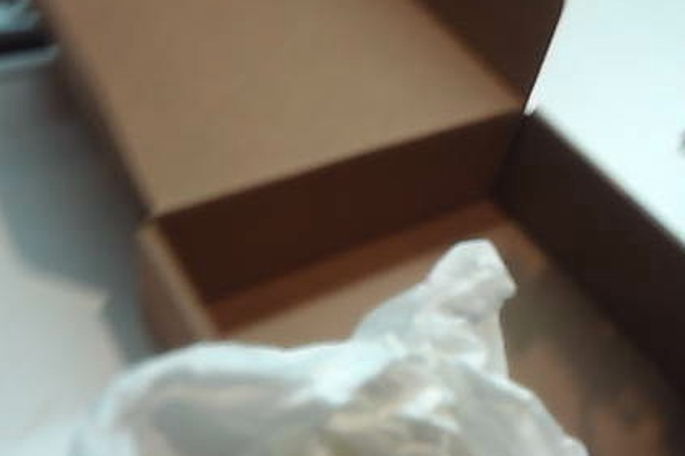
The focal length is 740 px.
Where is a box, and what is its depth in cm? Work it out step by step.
Location: (303, 41)
Edges: (149, 323), (548, 43)
Apparent span = √((548 - 149)² + (323 - 43)²) = 487 px
True span ≈ 22.9 cm
Depth = focal length · true span / apparent span = 740 · 22.9 / 487 = 34.8 cm
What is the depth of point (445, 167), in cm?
36.5
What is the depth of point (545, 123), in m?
0.37
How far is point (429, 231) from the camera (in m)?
0.38
